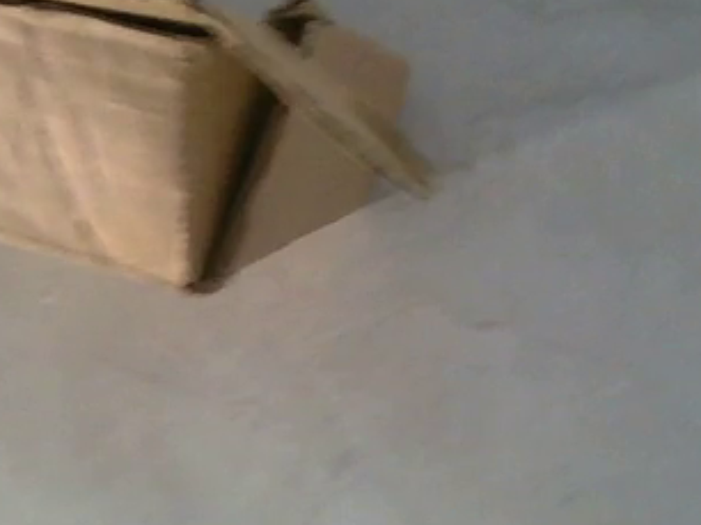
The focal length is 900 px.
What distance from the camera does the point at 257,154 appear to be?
0.160m

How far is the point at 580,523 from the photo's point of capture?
27.8 cm

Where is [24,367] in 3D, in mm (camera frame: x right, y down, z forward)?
(-122, 39, 326)

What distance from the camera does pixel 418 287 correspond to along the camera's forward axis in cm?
30.5

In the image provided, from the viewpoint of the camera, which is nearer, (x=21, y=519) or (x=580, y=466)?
(x=580, y=466)

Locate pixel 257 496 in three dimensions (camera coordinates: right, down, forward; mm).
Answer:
(-31, 78, 298)

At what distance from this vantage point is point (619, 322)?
0.290 metres

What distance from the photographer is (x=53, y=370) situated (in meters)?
0.323

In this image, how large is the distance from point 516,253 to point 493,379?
42 mm

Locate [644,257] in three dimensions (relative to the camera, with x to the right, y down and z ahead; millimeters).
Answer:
(91, -2, 294)

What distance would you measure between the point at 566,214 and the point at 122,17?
194 mm

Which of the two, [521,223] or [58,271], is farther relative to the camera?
[58,271]

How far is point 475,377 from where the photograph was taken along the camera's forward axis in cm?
29.4

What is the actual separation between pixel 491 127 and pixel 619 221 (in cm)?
5.3

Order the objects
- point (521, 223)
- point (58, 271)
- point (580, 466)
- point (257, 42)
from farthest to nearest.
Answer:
point (58, 271) > point (521, 223) > point (580, 466) > point (257, 42)

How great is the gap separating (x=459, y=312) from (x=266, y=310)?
0.066 metres

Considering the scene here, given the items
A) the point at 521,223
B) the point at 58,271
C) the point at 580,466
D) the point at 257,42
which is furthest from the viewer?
the point at 58,271

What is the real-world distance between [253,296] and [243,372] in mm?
27

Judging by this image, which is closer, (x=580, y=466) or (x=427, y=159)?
(x=580, y=466)

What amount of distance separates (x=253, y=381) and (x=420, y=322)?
0.060 meters

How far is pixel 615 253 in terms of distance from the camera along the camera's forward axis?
0.296 metres

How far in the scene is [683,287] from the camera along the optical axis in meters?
0.289

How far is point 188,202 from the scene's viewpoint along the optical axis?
15.3 cm
